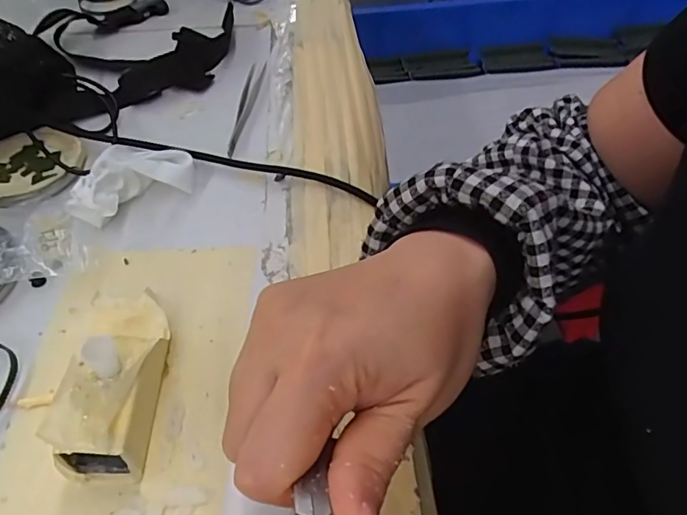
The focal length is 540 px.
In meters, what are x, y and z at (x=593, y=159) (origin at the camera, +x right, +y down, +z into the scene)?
(0.144, -0.057, 0.327)

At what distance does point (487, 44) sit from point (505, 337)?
651 mm

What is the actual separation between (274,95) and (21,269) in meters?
0.24

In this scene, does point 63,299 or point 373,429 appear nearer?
point 373,429

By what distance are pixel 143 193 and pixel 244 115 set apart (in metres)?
0.10

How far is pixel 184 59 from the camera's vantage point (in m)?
0.45

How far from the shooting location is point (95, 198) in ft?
1.07

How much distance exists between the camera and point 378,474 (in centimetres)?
16.3

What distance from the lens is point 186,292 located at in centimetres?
31.1

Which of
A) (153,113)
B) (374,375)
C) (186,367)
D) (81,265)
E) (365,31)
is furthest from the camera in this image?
(365,31)

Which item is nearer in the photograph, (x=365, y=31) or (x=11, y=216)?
(x=11, y=216)

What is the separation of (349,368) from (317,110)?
287mm

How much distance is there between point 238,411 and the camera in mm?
184

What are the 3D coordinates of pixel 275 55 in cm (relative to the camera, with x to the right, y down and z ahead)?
(-6.2, -18.3, 48.9)

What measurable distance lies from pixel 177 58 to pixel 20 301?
9.53 inches

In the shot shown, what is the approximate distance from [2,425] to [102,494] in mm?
67

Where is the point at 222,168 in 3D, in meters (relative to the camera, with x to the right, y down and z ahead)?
(-0.085, -0.063, 0.375)

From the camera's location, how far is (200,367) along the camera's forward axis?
0.28 metres

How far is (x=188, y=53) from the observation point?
452mm

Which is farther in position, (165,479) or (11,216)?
(11,216)

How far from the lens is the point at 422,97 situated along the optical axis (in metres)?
0.72

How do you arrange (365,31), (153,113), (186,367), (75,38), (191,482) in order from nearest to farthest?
(191,482) → (186,367) → (153,113) → (75,38) → (365,31)

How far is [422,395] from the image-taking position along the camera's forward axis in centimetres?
18.3
